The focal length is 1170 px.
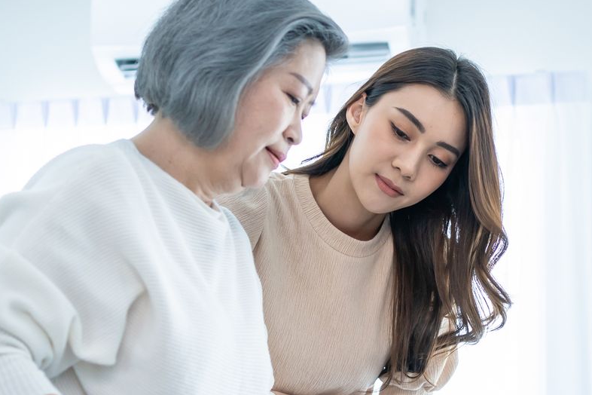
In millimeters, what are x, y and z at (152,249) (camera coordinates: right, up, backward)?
(-129, -47, -1076)

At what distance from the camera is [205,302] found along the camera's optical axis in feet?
3.69

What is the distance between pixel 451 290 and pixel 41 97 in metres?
2.76

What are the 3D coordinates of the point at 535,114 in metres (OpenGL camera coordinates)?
(0.72, 0.25, -3.49)

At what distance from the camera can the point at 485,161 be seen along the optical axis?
164 cm

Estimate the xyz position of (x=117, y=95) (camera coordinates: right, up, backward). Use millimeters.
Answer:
(-591, 337, -4004)

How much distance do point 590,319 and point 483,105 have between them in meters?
1.79

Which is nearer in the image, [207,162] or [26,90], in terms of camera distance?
[207,162]

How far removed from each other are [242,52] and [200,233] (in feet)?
0.60

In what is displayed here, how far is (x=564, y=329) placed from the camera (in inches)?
129

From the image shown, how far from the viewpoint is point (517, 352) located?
3.33 m

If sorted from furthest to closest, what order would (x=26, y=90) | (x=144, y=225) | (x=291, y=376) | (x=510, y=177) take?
1. (x=26, y=90)
2. (x=510, y=177)
3. (x=291, y=376)
4. (x=144, y=225)

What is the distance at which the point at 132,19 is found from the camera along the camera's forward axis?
12.3 feet

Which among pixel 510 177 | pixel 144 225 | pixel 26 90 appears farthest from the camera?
pixel 26 90

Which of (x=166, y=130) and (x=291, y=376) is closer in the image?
(x=166, y=130)

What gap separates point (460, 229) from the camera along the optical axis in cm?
168

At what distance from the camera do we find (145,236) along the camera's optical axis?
3.53ft

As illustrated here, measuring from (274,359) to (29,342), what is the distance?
2.13ft

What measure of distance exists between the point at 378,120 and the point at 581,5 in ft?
7.13

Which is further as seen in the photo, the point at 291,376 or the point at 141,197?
the point at 291,376

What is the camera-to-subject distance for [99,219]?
3.50ft

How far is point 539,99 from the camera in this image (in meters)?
3.49

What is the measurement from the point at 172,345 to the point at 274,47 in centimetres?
31
